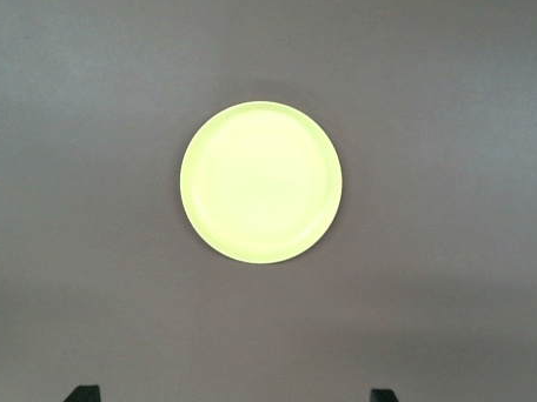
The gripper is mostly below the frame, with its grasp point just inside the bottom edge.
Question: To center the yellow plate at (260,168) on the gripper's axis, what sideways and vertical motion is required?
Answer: right 3 mm / up 93 mm

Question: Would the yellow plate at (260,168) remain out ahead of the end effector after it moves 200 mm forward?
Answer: yep

